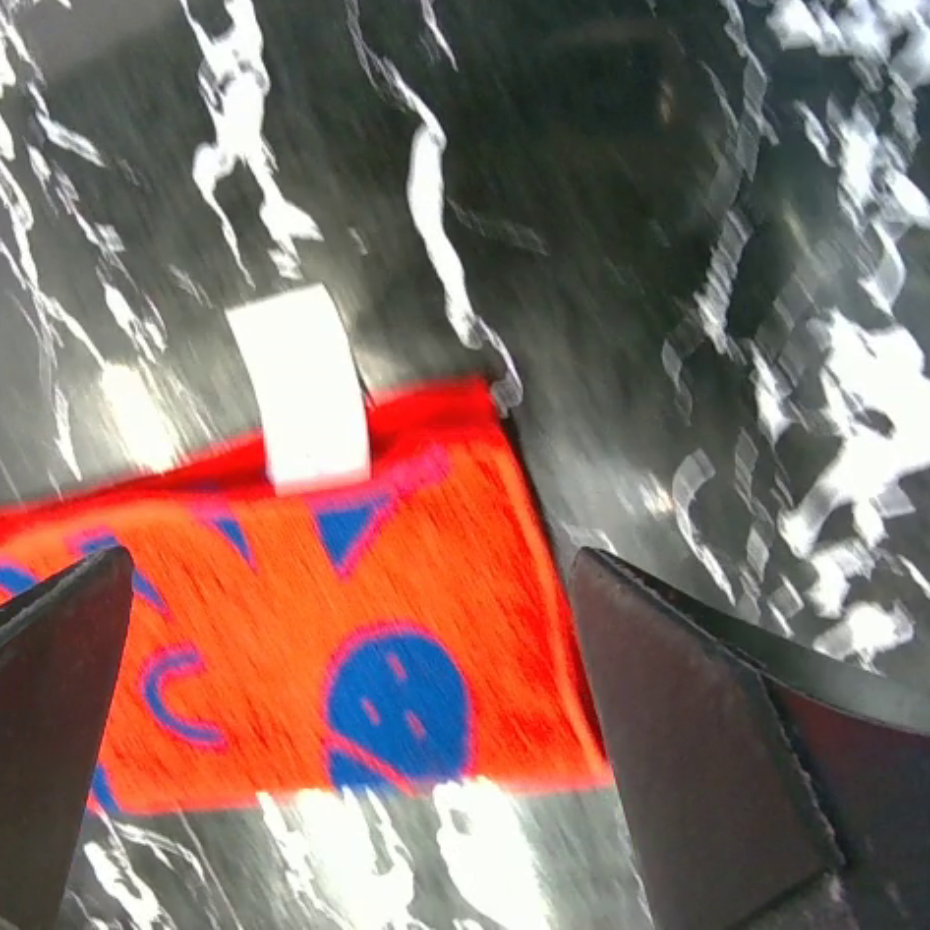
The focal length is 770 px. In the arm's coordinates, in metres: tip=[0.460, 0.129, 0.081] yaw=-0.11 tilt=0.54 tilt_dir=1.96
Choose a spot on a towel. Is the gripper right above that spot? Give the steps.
Towel: at (370, 634)
Spot straight below the gripper: (414, 452)
Gap right in the image ≈ -0.013 m
Gap up in the image ≈ -0.062 m
Image right, in the arm's axes = (cos(yaw), sin(yaw)) = (cos(-0.11), sin(-0.11)) = (0.994, -0.110)
Image up, in the arm's axes = (-sin(yaw), cos(yaw)) = (0.110, 0.994)
Move = gap right × image right + gap up × image up = -0.013 × (0.994, -0.110) + (-0.062) × (0.110, 0.994) = (-0.020, -0.060) m
Goal = tip + move = (0.460, 0.129) + (-0.020, -0.060) = (0.440, 0.069) m
Length of the move = √((-0.020)² + (-0.060)²) = 0.063 m
Lined up (within 0.02 m)? 0.063 ≥ 0.02, so no
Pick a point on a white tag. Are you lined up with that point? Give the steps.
White tag: at (291, 335)
Spot straight below the gripper: (414, 452)
Gap right in the image ≈ -0.035 m
Gap up in the image ≈ 0.028 m
Image right, in the arm's axes = (cos(yaw), sin(yaw)) = (cos(-0.11), sin(-0.11)) = (0.994, -0.110)
Image up, in the arm's axes = (-sin(yaw), cos(yaw)) = (0.110, 0.994)
Move = gap right × image right + gap up × image up = -0.035 × (0.994, -0.110) + 0.028 × (0.110, 0.994) = (-0.032, 0.032) m
Goal = tip + move = (0.460, 0.129) + (-0.032, 0.032) = (0.428, 0.161) m
Length of the move = √((-0.032)² + 0.032²) = 0.045 m
Lined up (within 0.02 m)? 0.045 ≥ 0.02, so no
